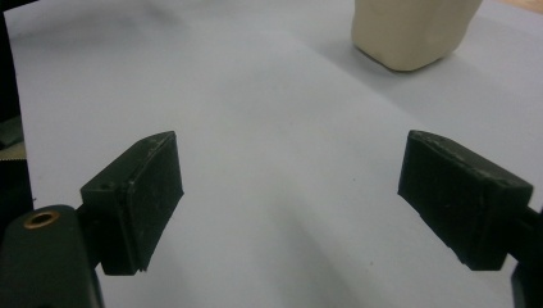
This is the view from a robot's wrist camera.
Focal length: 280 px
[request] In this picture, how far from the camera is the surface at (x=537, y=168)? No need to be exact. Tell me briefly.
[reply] Depth: 7 inches.
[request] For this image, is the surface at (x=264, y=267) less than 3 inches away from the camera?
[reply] no
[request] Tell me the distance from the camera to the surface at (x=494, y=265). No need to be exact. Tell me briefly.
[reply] I'd estimate 3 inches.
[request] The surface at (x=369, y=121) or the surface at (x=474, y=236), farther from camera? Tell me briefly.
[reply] The surface at (x=369, y=121) is deeper.
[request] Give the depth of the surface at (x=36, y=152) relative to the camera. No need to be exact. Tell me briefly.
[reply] Depth: 9 inches.
